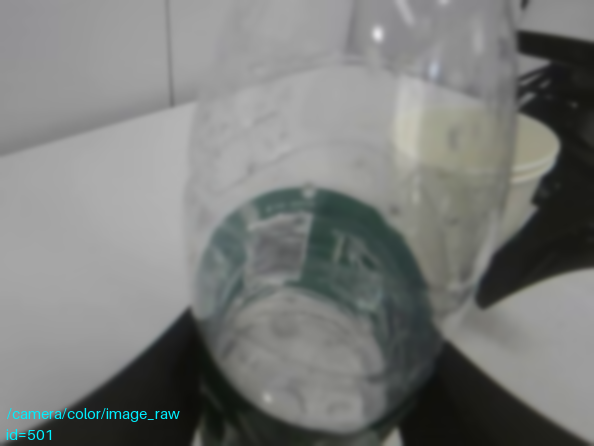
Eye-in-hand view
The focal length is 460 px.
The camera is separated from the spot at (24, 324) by 25.1 cm.
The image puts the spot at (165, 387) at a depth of 8.2 cm.
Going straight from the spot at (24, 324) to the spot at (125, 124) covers 27.6 cm.
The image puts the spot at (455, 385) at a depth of 8.3 cm.
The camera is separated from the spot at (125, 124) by 48.0 cm.
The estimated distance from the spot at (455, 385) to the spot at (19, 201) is 35.7 cm.
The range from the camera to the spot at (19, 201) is 34.7 cm.
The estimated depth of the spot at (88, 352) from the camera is 24.1 cm.
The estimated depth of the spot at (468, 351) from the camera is 27.2 cm.
